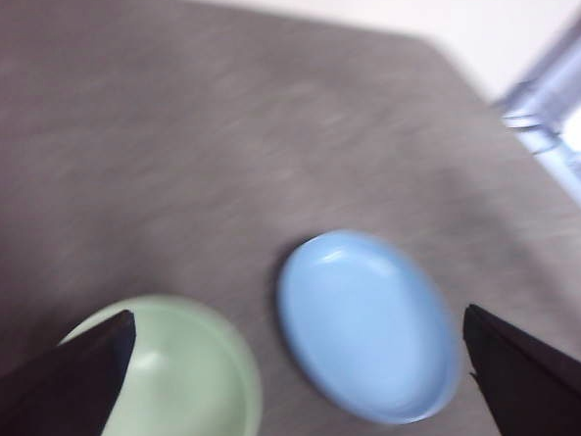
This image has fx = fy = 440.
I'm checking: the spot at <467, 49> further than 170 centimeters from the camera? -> no
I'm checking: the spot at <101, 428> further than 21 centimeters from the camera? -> no
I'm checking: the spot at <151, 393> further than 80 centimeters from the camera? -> no
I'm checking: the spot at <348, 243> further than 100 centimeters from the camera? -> no
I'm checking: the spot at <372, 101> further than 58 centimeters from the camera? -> yes
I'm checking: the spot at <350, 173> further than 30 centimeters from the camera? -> yes
